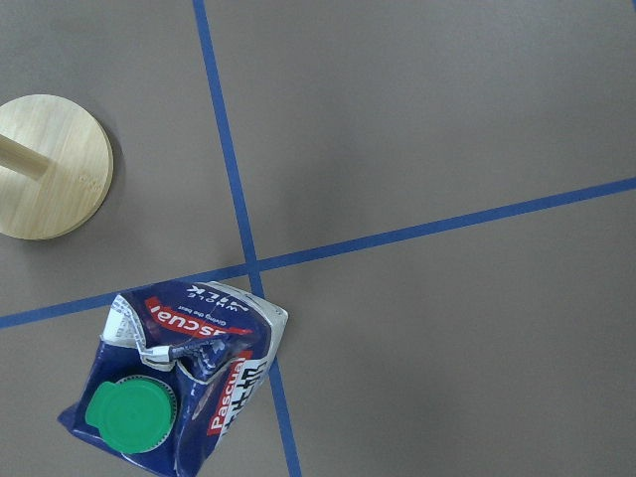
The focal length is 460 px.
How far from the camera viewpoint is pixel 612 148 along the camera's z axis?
41.1 cm

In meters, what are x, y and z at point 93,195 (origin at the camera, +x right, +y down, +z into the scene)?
(-0.191, -0.039, 0.393)

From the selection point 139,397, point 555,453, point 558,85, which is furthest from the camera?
point 558,85

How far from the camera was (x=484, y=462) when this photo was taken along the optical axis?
0.384 m

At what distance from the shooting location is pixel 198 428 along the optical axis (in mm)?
225

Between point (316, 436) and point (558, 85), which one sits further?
point (558, 85)

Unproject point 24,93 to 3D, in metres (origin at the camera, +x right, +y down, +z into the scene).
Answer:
(-0.265, -0.133, 0.415)

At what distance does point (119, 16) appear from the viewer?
42.2 cm

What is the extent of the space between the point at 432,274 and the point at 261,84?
8.93 inches

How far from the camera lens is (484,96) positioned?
0.415m

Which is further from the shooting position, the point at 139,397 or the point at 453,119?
the point at 453,119

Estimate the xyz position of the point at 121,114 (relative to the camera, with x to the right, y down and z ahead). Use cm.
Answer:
(-17.6, -11.3, 41.3)

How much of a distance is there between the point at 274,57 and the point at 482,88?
189mm

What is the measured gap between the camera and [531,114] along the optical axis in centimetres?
41.4

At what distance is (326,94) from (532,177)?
0.644 ft

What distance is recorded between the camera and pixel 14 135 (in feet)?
1.303

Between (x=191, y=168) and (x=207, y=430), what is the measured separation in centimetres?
24.0

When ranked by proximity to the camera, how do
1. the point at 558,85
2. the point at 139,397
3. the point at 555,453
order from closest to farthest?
the point at 139,397 → the point at 555,453 → the point at 558,85

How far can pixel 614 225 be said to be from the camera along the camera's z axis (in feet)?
1.326

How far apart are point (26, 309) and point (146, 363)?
256mm

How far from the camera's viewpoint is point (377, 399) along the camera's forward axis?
0.389m

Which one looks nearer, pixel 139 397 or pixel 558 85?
pixel 139 397

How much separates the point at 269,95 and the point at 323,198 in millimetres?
105
